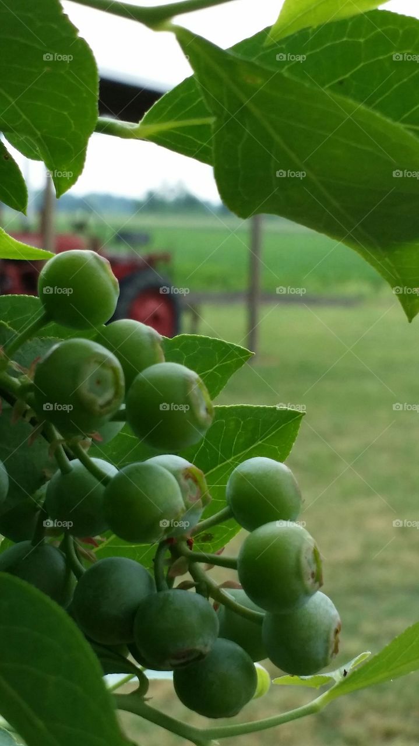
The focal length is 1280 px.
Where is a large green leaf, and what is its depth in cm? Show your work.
Location: (207, 358)
Edges: (163, 343), (240, 367)
Apparent size = sqrt((240 - 163)^2 + (367 - 343)^2) = 81 px
Real size ≈ 1.3 cm
Depth = focal length * real size / apparent size = 1280 * 1.3 / 81 = 20.5 cm
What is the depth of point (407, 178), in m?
0.16
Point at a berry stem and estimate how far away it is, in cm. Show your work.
Location: (224, 595)
Edges: (189, 569), (261, 623)
Apparent size = sqrt((261 - 189)^2 + (623 - 569)^2) = 90 px
Real size ≈ 1.2 cm
Depth = focal length * real size / apparent size = 1280 * 1.2 / 90 = 17.1 cm
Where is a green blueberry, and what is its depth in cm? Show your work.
Location: (78, 386)
Edges: (68, 436), (87, 340)
Apparent size = sqrt((87 - 68)^2 + (436 - 340)^2) = 98 px
Real size ≈ 1.2 cm
Depth = focal length * real size / apparent size = 1280 * 1.2 / 98 = 15.7 cm
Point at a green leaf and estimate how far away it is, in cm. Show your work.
Location: (213, 461)
Edges: (95, 550), (295, 411)
Apparent size = sqrt((295 - 95)^2 + (550 - 411)^2) = 244 px
Real size ≈ 3.9 cm
Depth = focal length * real size / apparent size = 1280 * 3.9 / 244 = 20.5 cm
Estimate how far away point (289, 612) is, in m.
0.17
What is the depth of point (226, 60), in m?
0.16
